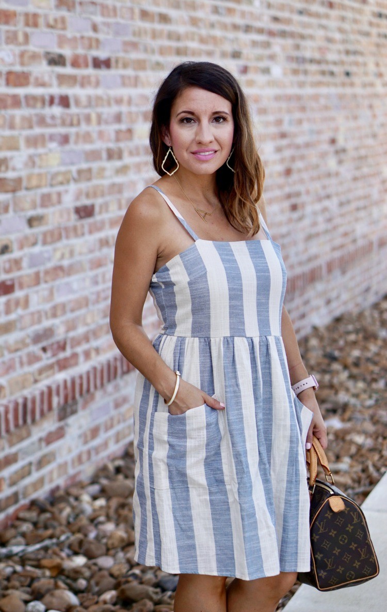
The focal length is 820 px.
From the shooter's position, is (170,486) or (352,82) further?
(352,82)

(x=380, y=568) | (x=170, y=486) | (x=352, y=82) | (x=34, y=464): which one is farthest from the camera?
(x=352, y=82)

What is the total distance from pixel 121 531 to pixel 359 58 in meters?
5.65

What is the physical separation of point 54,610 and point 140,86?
8.82 ft

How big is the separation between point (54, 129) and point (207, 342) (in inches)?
73.8

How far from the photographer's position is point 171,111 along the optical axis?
2260mm

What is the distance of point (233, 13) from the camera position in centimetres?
541

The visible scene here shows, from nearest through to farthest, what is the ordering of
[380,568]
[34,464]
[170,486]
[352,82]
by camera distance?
[170,486] → [380,568] → [34,464] → [352,82]

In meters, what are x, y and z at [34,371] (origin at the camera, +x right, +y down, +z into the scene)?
(-0.72, 0.30, 3.68)

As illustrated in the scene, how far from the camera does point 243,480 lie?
2.14 metres

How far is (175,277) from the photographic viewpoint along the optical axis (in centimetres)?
216

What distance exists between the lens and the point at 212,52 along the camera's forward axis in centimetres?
515

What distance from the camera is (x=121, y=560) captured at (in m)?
3.42

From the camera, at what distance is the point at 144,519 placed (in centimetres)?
224

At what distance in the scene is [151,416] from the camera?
2225 millimetres

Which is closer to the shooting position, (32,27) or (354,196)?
(32,27)

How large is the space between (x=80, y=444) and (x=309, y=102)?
3812 millimetres

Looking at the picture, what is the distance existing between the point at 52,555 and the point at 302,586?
107 cm

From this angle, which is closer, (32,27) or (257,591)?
(257,591)

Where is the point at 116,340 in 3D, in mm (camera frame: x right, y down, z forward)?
(-212, 96, 2244)

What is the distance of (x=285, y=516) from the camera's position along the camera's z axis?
2.24 m

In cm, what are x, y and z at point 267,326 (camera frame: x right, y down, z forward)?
(20, 6, 226)

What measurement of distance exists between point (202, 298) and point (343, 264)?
5.65 metres
